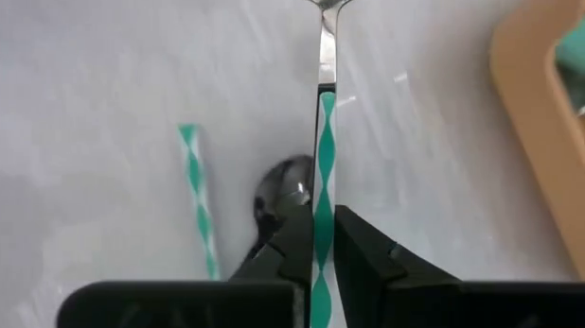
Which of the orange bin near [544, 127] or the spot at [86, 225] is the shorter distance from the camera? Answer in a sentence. The orange bin near [544, 127] is closest.
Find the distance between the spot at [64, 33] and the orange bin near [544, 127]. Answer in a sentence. I get 258 mm.
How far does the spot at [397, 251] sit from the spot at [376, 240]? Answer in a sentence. The distance is about 7 mm.
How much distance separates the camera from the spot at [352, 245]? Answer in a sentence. The depth is 76 mm.
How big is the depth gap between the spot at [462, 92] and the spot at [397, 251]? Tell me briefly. 101 mm.
